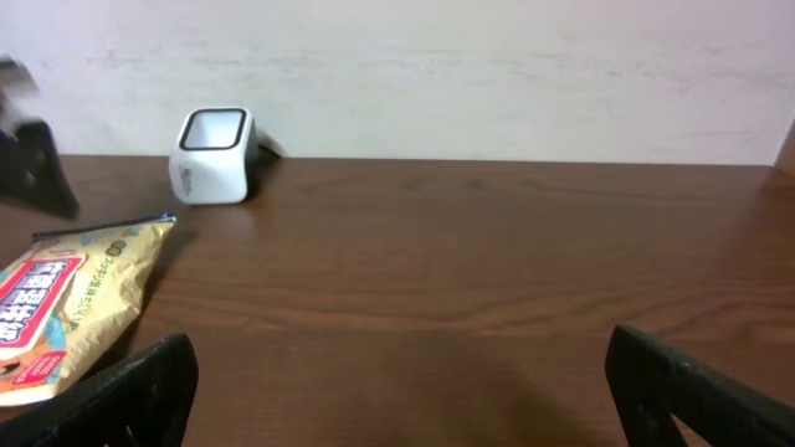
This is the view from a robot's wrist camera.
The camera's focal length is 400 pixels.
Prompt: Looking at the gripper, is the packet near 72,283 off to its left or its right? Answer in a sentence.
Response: With the gripper as reference, the packet near 72,283 sits to the left.

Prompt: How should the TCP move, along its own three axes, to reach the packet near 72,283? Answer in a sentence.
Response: Using the gripper's own axes, the move from the fingertips to the packet near 72,283 is 0.248 m to the left, 0.099 m down and 0.185 m forward.

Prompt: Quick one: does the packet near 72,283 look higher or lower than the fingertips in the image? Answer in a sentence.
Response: In the image, the packet near 72,283 appears higher than the fingertips.

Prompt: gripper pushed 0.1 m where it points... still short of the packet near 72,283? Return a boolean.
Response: true

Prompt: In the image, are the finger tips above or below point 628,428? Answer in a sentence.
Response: The finger tips appear above point 628,428 in the image.

